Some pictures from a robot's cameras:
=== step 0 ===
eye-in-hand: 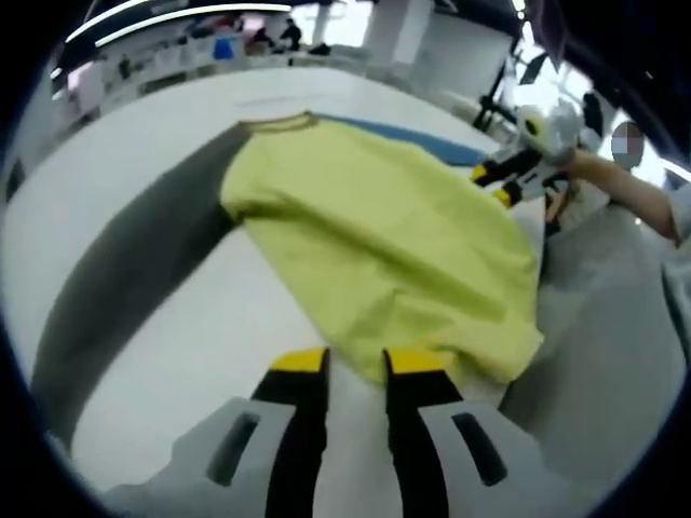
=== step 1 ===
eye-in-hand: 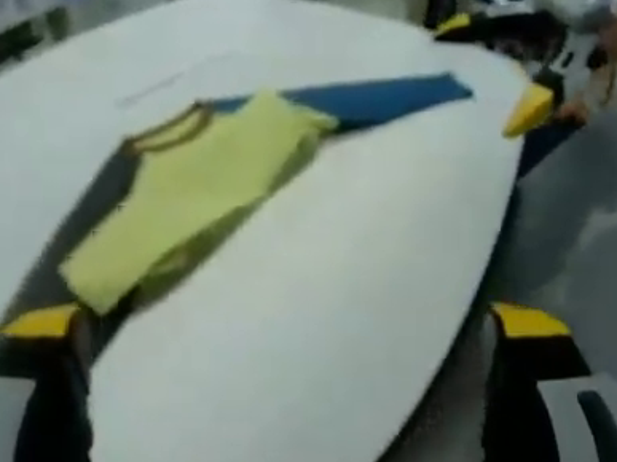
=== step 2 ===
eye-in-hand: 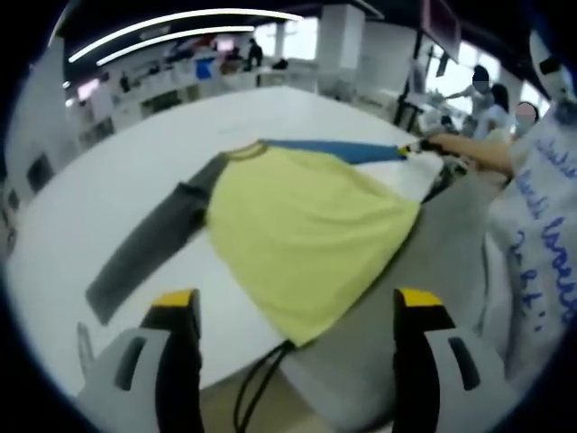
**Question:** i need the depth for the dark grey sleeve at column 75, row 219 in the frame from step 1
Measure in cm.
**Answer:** 30.9 cm.

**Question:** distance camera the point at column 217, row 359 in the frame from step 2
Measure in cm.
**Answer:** 16.3 cm.

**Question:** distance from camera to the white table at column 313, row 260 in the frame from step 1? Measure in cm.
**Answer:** 30.2 cm.

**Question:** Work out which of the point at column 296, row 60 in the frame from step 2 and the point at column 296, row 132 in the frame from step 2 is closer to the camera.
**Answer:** The point at column 296, row 132 in the frame from step 2.

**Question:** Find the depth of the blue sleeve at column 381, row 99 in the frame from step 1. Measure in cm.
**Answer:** 48.7 cm.

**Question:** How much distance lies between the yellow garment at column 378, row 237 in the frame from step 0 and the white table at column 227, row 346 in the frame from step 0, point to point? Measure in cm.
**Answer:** 12.9 cm.

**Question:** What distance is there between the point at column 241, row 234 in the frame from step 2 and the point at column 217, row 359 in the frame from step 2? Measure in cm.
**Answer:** 19.0 cm.

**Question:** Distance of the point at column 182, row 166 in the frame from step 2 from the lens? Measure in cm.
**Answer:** 41.7 cm.

